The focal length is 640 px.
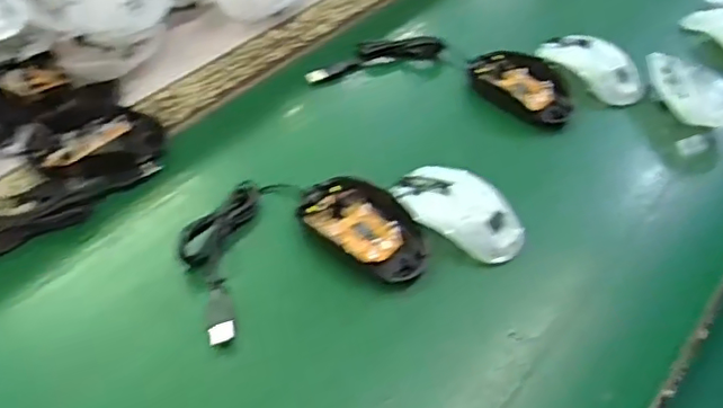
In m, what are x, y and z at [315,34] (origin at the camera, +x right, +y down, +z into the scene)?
(-0.045, -0.167, 0.632)

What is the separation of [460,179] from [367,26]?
0.234 meters

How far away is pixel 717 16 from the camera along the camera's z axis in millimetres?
670

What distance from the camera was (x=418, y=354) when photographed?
1.383ft

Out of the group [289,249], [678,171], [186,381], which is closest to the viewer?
[186,381]

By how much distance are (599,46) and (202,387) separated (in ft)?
1.544

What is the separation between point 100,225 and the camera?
0.463 meters

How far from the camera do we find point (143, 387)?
0.413 metres

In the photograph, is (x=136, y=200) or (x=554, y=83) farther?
(x=554, y=83)

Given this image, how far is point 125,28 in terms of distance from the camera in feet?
1.698

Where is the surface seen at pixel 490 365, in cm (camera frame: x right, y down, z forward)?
(8.4, 10.5, 41.7)

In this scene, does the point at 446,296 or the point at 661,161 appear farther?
the point at 661,161

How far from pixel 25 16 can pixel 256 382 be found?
1.286ft

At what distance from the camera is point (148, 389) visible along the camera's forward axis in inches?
16.22

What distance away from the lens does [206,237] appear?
1.459 ft

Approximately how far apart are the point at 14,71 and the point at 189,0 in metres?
0.173

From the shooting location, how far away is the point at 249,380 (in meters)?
0.416

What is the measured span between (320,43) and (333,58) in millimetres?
19

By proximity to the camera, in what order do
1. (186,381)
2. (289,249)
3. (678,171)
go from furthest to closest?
1. (678,171)
2. (289,249)
3. (186,381)

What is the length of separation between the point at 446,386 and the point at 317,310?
0.099m

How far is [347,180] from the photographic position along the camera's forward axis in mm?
489

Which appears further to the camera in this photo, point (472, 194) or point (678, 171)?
point (678, 171)

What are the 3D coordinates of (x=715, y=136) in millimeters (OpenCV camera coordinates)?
(317, -60, 575)
